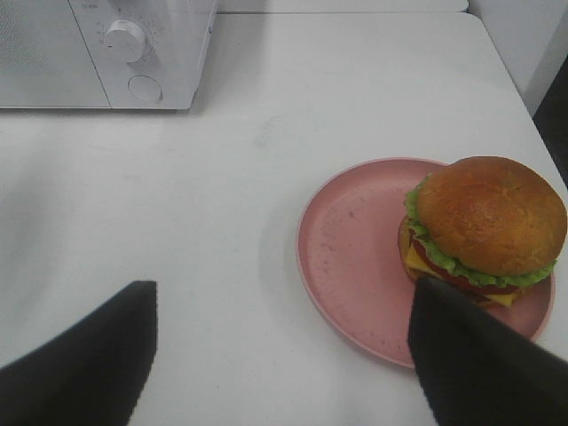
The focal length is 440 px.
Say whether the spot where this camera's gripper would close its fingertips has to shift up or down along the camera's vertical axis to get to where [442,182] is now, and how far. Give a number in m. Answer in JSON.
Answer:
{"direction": "up", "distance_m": 0.042}

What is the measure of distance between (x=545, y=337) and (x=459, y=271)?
0.108 m

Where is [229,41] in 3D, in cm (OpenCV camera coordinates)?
(-7.8, -22.1, 63.6)

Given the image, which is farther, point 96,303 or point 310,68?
point 310,68

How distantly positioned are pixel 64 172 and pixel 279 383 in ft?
1.049

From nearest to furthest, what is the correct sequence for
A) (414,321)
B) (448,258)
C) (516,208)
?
(414,321) < (516,208) < (448,258)

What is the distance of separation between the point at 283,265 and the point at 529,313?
20.1 centimetres

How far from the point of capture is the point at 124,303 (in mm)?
100

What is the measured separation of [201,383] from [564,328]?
29.3cm

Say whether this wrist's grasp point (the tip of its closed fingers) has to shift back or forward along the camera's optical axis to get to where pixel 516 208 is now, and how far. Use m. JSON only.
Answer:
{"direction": "forward", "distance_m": 0.175}

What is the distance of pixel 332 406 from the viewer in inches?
12.88

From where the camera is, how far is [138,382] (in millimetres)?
104

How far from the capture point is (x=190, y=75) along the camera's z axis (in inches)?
19.86

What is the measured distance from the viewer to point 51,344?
0.276 ft

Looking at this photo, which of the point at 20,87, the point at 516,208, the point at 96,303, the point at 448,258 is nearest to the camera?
the point at 516,208

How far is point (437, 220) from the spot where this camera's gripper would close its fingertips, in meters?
0.233

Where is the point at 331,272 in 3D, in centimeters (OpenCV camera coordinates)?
(4.2, 6.7, 39.0)

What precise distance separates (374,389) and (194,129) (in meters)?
0.338

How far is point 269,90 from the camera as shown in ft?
1.848

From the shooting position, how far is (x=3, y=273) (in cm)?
40.3

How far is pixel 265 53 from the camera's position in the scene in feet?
2.019

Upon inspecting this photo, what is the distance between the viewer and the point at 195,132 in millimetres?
516

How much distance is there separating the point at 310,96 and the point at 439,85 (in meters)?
0.165

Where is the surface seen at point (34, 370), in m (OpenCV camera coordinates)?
(-0.042, 0.029, 0.075)

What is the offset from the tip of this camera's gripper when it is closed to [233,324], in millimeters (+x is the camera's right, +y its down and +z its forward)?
(-42, 75, 248)

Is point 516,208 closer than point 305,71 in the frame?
Yes

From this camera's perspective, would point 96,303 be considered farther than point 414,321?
Yes
